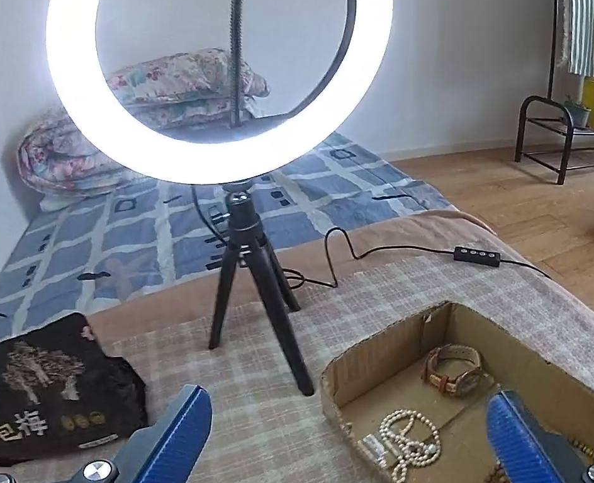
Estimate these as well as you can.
For this image, determine the depth of pixel x=508, y=138. Use inches.
78.4 inches
11 inches — is pixel x=118, y=319 closer than that to the camera? Answer yes or no.
No
Give me the depth of pixel x=386, y=415. Use inches.
12.7 inches
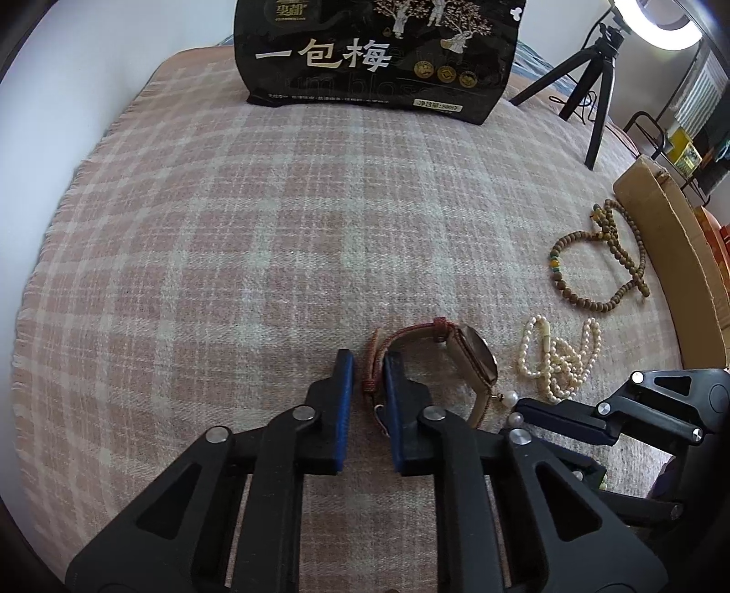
For this image, determine the depth of pixel x=547, y=96. Use inches.
12.8 inches
18 inches — is pixel x=409, y=151 closer than that to the camera? Answer yes or no.
Yes
Give me the depth of pixel x=293, y=193. Use inches.
6.3 inches
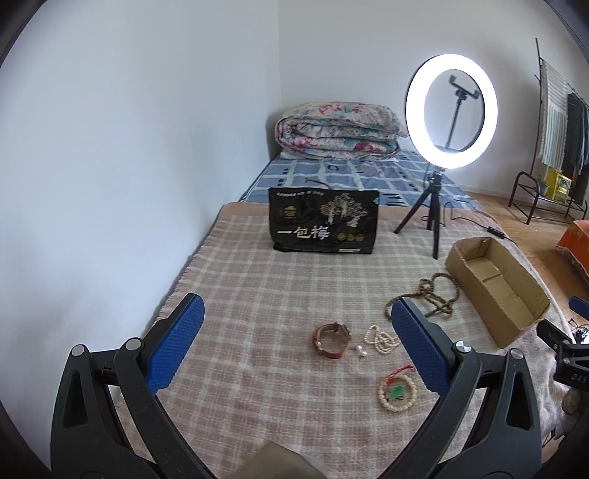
For this image, determine the depth of pixel x=156, y=135. Use inches.
14.1 inches
100 inches — is pixel x=388, y=55 closer than that to the camera? Answer yes or no.
Yes
Give me the depth of pixel x=430, y=69. Use inches.
10.6 inches
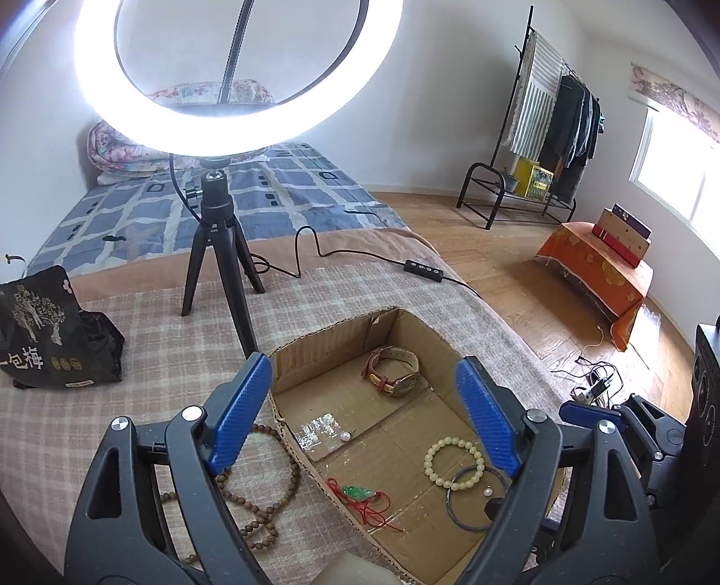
For this image, determine the depth of pixel x=427, y=81. Use inches.
55.0 inches
100 inches — is pixel x=529, y=116 closer than that to the camera? Answer yes or no.
Yes
Give me the depth of pixel x=373, y=138. Use inches.
61.3 inches
